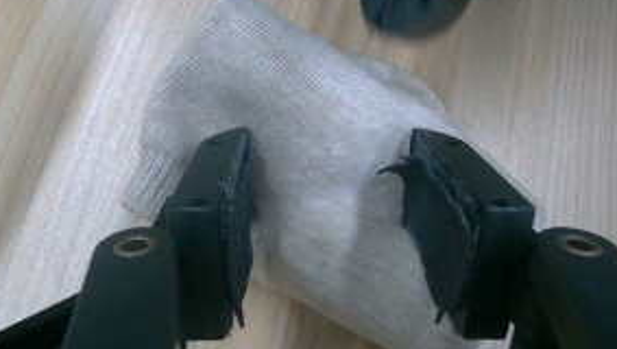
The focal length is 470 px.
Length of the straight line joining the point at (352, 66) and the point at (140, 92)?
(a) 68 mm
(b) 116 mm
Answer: a
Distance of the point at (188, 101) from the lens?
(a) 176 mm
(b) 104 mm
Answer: b
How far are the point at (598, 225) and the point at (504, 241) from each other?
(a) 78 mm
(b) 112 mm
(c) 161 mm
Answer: a
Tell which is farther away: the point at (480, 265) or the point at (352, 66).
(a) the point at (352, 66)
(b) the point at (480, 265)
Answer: a
